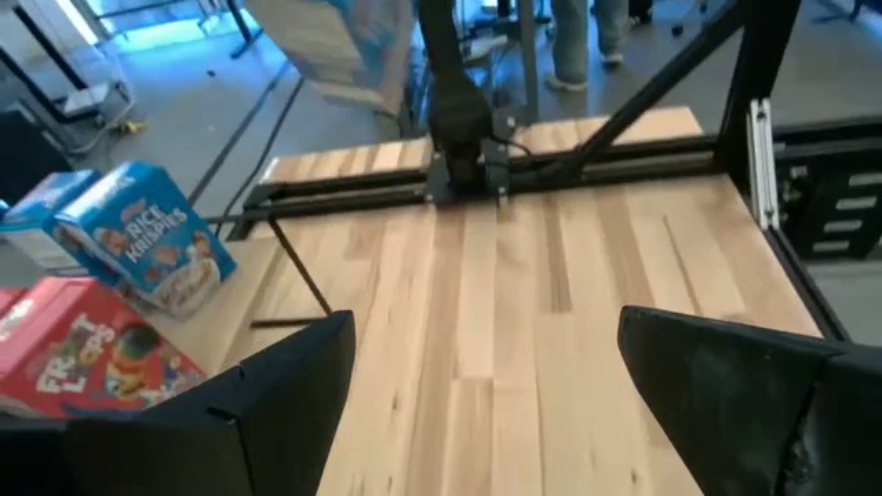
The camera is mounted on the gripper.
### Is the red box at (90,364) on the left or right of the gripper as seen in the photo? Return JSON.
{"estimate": "left"}

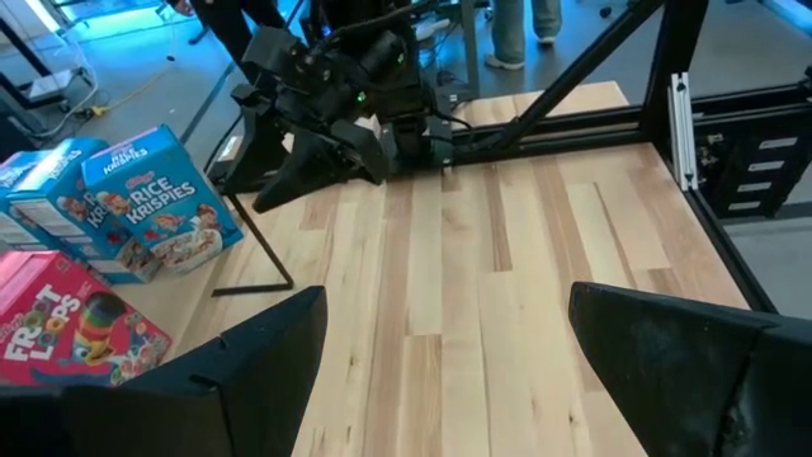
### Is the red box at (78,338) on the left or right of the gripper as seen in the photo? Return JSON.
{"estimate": "left"}

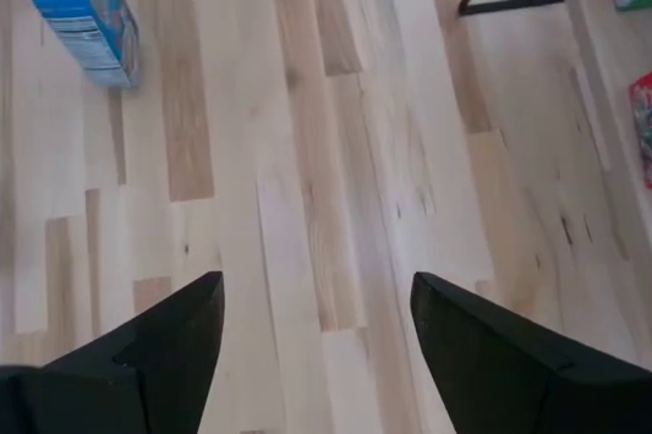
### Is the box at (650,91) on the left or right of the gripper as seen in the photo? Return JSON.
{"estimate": "right"}

